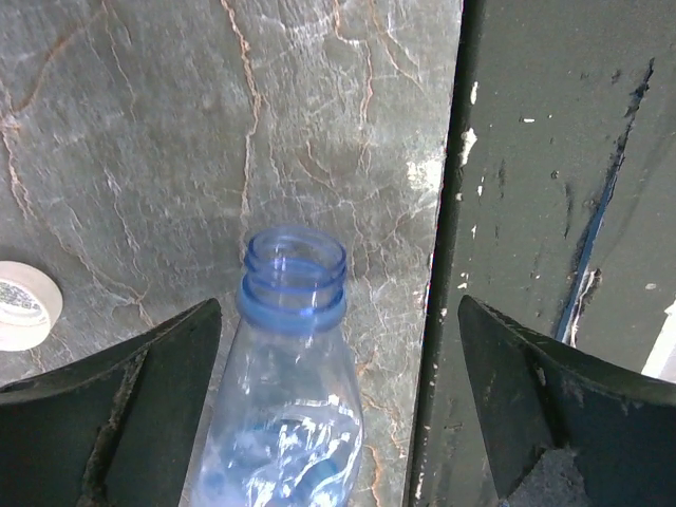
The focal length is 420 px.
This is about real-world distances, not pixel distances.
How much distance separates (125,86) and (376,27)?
0.250 ft

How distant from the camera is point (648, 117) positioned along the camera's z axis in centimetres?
14.6

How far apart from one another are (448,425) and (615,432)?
16.7cm

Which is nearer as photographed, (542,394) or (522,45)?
(542,394)

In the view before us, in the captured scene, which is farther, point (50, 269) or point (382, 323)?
point (382, 323)

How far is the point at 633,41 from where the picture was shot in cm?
13.3

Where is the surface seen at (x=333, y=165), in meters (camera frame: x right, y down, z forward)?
(-0.004, -0.031, 0.141)

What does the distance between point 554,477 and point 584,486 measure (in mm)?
10

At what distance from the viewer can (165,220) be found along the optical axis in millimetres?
142

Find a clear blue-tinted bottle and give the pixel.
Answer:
(289,392)

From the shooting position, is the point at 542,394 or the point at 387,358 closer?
the point at 542,394

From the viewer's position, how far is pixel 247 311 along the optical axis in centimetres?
15.0

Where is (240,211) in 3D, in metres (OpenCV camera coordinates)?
(-0.036, -0.015, 0.145)

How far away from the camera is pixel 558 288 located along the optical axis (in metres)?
0.18

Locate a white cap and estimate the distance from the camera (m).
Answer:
(23, 306), 0.149 m

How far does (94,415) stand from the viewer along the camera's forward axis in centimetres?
7.4

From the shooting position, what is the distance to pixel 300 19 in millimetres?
119

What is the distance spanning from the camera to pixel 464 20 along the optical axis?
0.13 metres

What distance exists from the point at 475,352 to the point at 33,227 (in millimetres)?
151
